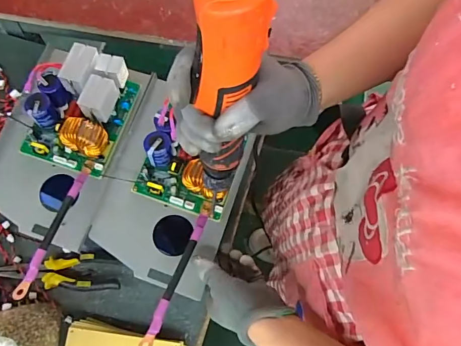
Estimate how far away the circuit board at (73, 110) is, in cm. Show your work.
Opposite edges: (97, 47), (53, 164)
Actual size ≈ 16.6 cm
Size in pixels = sqrt((97 - 53)^2 + (164 - 47)^2) = 125 px
Focal length ≈ 400 px
Depth = focal length * actual size / size in pixels = 400 * 16.6 / 125 = 53.1 cm
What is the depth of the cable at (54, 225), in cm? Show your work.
Opposite edges: (92, 161), (15, 301)
Actual size ≈ 19.8 cm
Size in pixels = sqrt((92 - 15)^2 + (301 - 161)^2) = 160 px
Depth = focal length * actual size / size in pixels = 400 * 19.8 / 160 = 49.5 cm
